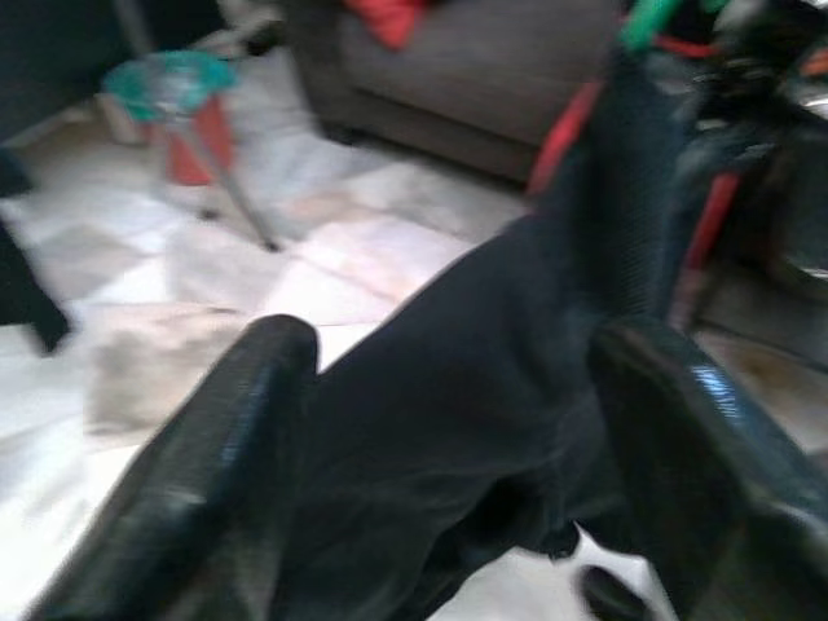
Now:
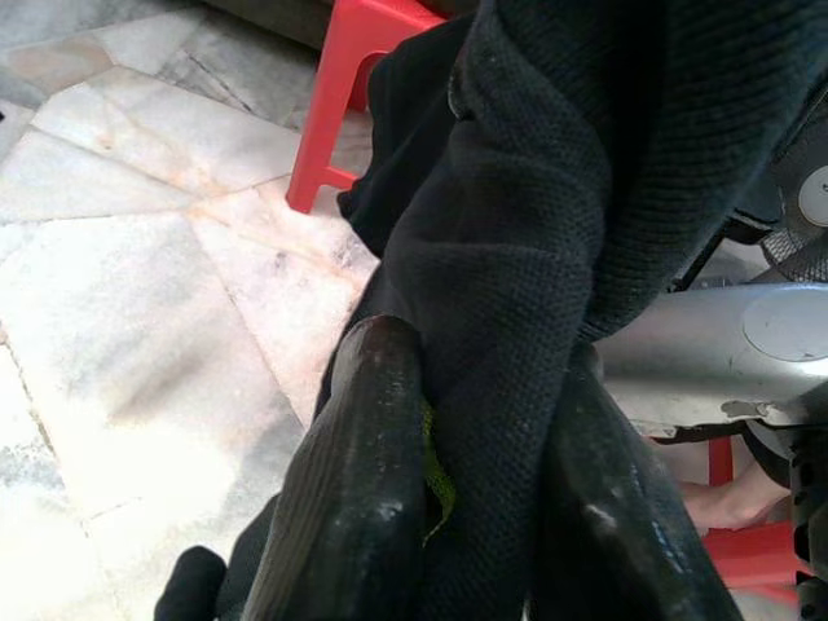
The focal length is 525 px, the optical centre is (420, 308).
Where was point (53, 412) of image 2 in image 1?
hidden
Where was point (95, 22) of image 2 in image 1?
[343, 174]
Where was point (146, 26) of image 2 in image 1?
[379, 173]
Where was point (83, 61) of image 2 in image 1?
[334, 204]
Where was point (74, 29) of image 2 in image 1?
[330, 180]
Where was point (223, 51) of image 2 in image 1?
[438, 188]
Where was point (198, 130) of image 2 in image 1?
[415, 253]
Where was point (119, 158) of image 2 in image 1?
[354, 278]
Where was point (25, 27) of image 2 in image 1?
[299, 184]
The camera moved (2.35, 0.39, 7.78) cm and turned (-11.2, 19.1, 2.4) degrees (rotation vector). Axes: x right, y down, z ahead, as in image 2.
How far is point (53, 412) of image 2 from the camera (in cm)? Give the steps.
Match in image 1: hidden, so can't triangulate
Depth by eye ~ 73.2 cm
